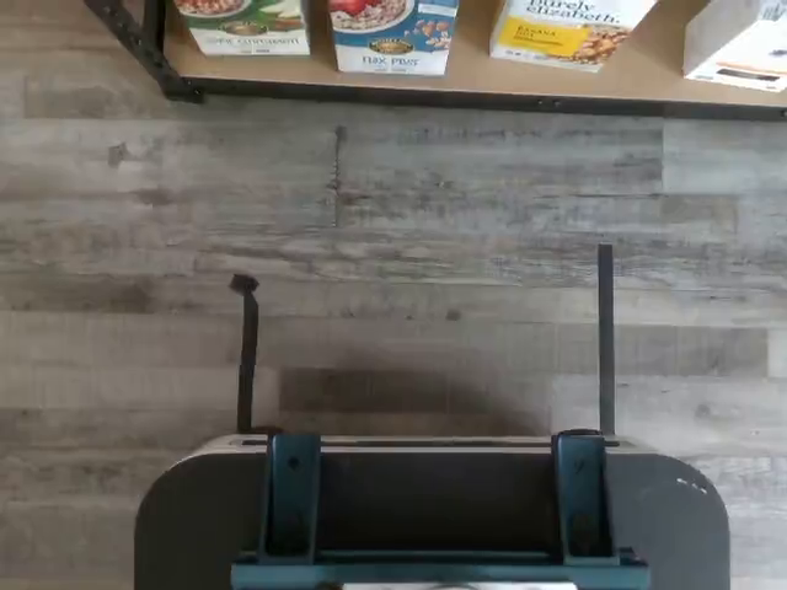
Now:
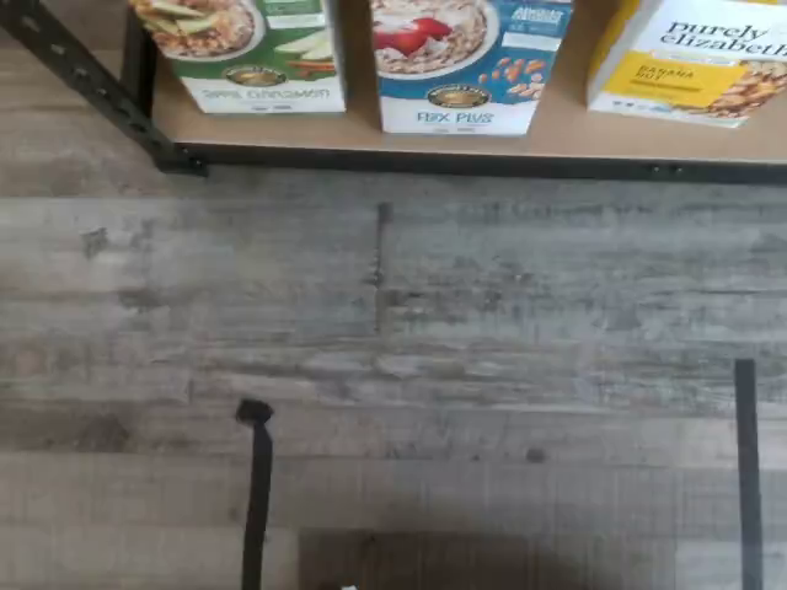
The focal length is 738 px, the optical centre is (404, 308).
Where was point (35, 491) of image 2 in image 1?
[78, 342]
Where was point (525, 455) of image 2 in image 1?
[446, 315]
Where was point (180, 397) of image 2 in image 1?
[187, 272]
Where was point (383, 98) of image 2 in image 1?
[337, 46]
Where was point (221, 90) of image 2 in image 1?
[218, 37]
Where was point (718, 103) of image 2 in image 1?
[578, 54]
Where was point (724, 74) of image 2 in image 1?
[576, 33]
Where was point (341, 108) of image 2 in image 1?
[306, 52]
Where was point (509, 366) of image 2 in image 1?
[434, 250]
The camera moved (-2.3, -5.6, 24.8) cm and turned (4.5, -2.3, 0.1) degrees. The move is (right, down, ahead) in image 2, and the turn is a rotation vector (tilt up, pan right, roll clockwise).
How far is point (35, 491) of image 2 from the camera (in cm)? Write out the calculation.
Match in image 1: (78, 342)
Lens distortion: small
With the camera's turn undone = (78, 342) rotated by (-4.5, 2.3, -0.1) degrees = (111, 400)
Disparity in y = 400 - 491 = -91 px
Pixels from centre = 400 - 308 = 92 px
Depth = (focal length · move down - pixels from centre · move ahead) / disparity = (738 · (-5.6) - 92 · 24.8) / (-91) = (-4132.8 - 2281.6) / (-91) = -6414.4 / (-91) = 70.5 cm
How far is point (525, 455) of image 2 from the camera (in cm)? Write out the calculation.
Match in image 1: (446, 315)
Lens distortion: small
With the camera's turn undone = (446, 315) rotated by (-4.5, 2.3, -0.1) degrees = (476, 373)
Disparity in y = 373 - 455 = -82 px
Pixels from centre = 373 - 308 = 65 px
Depth = (focal length · move down - pixels from centre · move ahead) / disparity = (738 · (-5.6) - 65 · 24.8) / (-82) = (-4132.8 - 1612) / (-82) = -5744.8 / (-82) = 70.1 cm
